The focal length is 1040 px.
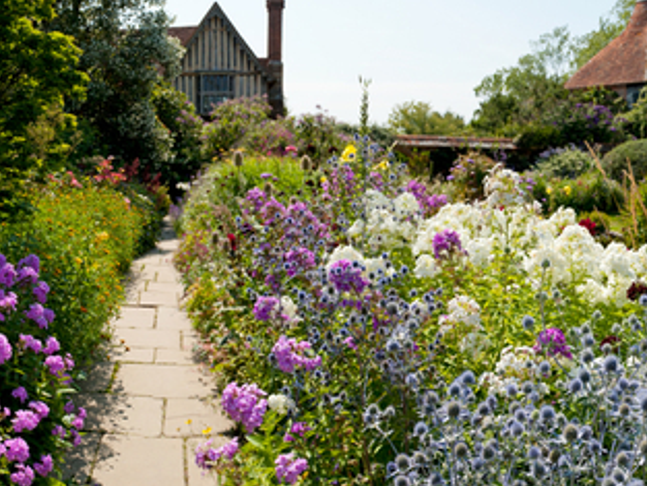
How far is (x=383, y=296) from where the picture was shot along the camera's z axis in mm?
3344

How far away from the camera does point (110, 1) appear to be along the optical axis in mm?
16398

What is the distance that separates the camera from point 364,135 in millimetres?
7097

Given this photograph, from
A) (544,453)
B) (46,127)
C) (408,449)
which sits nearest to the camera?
(544,453)

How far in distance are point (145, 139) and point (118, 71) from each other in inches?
45.7

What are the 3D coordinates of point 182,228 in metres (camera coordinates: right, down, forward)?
(-1.45, -0.15, 10.39)

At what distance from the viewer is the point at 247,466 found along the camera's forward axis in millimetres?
3588

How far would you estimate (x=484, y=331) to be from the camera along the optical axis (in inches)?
146

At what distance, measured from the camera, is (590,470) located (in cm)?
227

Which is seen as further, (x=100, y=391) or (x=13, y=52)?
(x=13, y=52)

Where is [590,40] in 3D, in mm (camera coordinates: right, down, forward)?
(9963, -7805, 41947)

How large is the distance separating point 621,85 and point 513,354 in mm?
21017

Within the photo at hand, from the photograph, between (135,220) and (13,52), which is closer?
(13,52)

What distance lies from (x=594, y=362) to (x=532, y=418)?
11.7 inches

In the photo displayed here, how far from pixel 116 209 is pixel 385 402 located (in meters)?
6.41

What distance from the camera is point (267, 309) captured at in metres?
3.71

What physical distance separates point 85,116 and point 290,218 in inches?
447

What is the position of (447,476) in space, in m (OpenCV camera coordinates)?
(0.28, 0.55, 2.54)

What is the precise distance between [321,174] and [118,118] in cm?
974

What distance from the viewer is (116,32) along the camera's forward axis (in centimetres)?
1653

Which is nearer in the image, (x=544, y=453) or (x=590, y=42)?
(x=544, y=453)

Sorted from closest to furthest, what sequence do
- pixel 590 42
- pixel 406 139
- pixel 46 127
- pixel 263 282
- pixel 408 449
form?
pixel 408 449, pixel 263 282, pixel 46 127, pixel 406 139, pixel 590 42

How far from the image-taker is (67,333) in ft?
15.5
